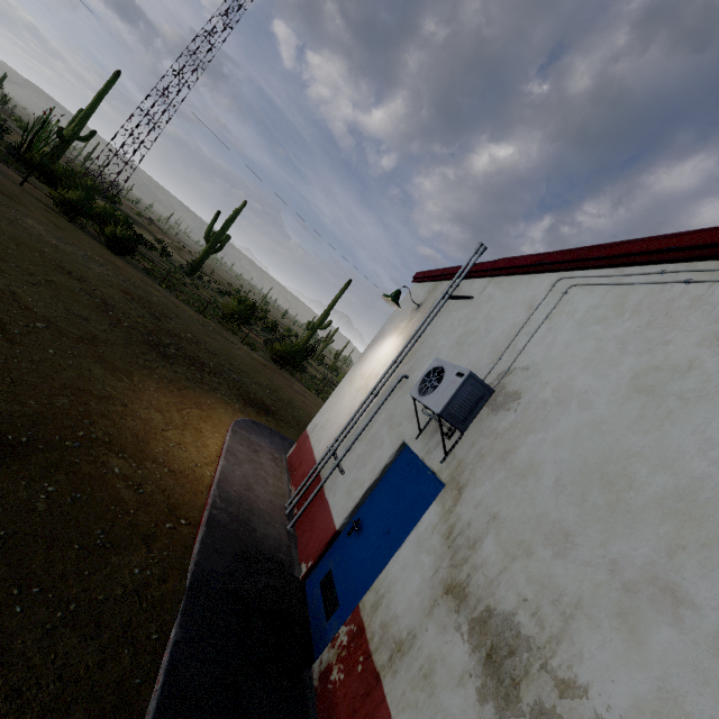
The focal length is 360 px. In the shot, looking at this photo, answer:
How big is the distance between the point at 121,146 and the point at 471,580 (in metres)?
99.4

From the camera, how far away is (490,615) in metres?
2.41

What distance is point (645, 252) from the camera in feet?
10.2

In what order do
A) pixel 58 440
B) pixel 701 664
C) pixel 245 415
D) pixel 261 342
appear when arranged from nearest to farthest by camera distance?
pixel 701 664 → pixel 58 440 → pixel 245 415 → pixel 261 342

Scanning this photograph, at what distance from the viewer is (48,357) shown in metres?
5.26

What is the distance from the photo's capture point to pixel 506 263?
4.96m

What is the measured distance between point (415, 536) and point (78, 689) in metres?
2.57

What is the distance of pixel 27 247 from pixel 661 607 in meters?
12.8

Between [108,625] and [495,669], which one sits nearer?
[495,669]

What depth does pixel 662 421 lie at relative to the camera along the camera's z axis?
2270 mm

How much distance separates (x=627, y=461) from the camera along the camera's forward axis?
2.29 m

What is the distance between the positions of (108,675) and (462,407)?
3.36 m

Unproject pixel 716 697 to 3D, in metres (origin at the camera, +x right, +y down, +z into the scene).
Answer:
(1.47, 1.39, 1.48)

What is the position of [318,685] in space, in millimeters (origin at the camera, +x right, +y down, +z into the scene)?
(-370, 2942, 3240)

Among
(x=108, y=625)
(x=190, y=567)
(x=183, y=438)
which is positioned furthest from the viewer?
(x=183, y=438)

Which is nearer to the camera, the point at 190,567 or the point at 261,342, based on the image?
the point at 190,567

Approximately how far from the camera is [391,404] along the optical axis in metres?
5.38

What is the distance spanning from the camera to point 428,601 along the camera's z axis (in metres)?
2.85

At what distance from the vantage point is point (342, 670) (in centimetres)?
313

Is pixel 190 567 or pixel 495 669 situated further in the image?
pixel 190 567

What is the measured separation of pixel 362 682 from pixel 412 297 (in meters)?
6.17

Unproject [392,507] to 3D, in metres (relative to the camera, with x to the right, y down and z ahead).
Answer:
(0.37, 1.66, 4.03)

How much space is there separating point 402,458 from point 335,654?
2.01m
